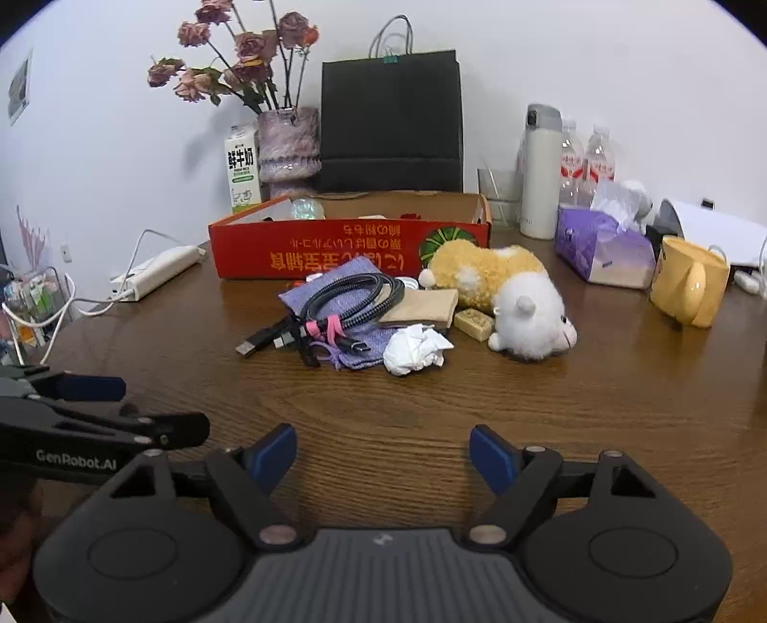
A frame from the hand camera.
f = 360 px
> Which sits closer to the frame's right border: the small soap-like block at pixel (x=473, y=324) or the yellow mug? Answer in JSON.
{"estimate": "the yellow mug"}
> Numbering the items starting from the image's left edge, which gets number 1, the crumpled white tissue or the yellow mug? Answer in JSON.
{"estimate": "the crumpled white tissue"}
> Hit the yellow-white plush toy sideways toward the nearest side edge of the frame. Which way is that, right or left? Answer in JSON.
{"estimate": "right"}
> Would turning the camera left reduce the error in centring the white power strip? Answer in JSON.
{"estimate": "yes"}
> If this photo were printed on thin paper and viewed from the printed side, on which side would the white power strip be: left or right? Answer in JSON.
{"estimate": "left"}
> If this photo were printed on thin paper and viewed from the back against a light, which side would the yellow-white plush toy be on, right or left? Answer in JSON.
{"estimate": "left"}
